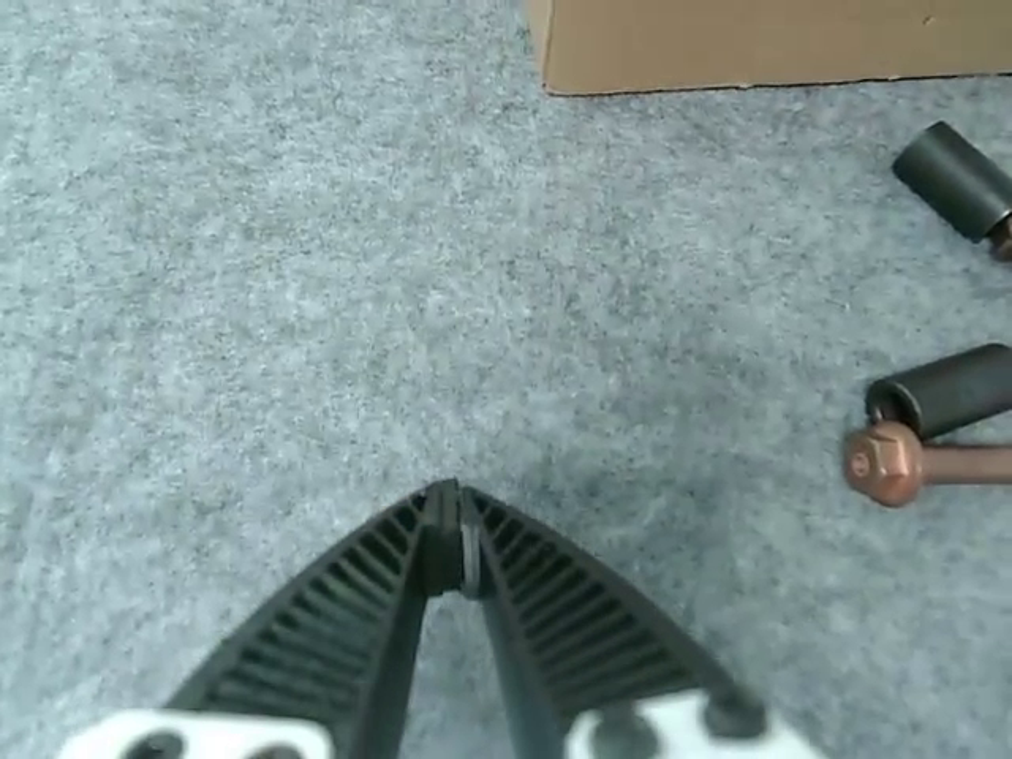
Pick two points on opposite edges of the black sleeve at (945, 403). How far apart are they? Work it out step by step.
Physical span ≈ 1.7 cm
Edge pixels: (933, 362), (954, 430)
Apparent span = √((954 - 933)² + (430 - 362)²) = 71 px
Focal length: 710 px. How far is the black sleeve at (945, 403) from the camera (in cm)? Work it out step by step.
Depth = focal length · physical span / apparent span = 710 · 1.7 / 71 = 17.0 cm
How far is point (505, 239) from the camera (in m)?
0.20
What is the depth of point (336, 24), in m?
0.24
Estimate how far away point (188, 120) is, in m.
0.22
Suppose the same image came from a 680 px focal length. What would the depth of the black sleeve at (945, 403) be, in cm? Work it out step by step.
Depth = focal length · physical span / apparent span = 680 · 1.7 / 71 = 16.3 cm
